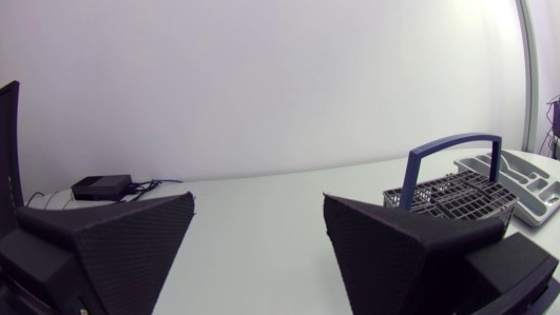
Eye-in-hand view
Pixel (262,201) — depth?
It's roughly 63.2 centimeters from the lens.
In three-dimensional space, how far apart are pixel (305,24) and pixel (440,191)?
Estimated: 62.6 centimeters.
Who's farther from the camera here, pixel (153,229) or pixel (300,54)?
Pixel (300,54) lies farther out.
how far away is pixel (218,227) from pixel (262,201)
roughly 14.7 centimeters
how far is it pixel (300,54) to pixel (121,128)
Estimated: 69.3 centimeters.
